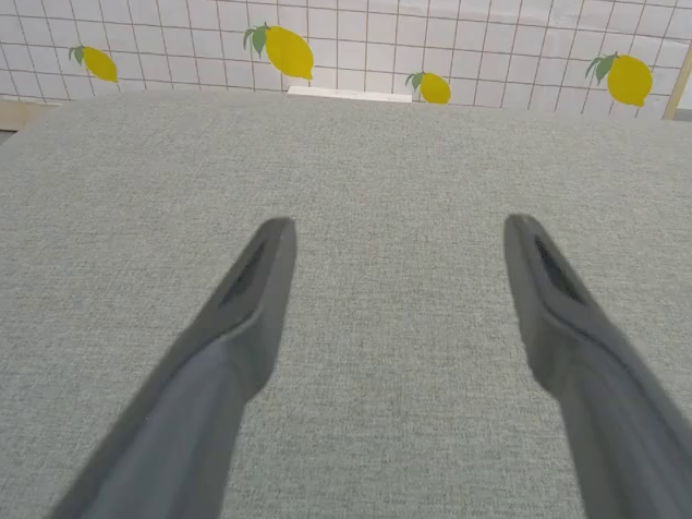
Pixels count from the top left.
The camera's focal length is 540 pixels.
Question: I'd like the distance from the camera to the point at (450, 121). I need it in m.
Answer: 0.386

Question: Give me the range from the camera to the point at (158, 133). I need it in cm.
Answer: 36.6

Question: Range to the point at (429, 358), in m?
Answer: 0.219

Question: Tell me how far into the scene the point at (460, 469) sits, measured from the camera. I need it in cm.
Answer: 18.8

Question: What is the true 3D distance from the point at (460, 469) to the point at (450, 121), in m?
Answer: 0.265

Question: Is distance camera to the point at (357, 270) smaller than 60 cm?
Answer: Yes

